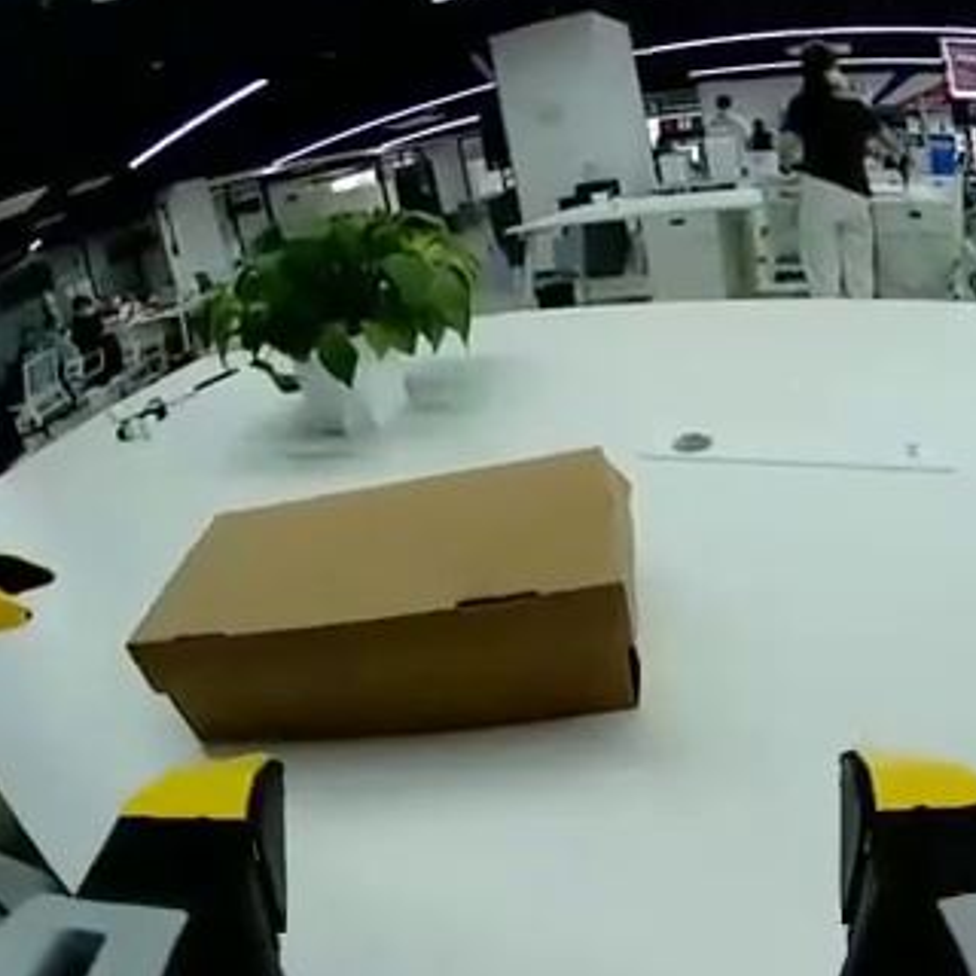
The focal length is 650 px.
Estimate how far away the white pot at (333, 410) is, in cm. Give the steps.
Actual span ≈ 13.8 cm
Opposite edges: (302, 392), (403, 382)
Span in the image = √((403 − 302)² + (392 − 382)²) = 101 px
Depth = focal length × actual span ÷ span in the image = 650 × 13.8 ÷ 101 = 88.8 cm
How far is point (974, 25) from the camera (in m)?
3.67
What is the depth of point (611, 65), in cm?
474.2
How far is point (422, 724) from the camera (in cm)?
34.5
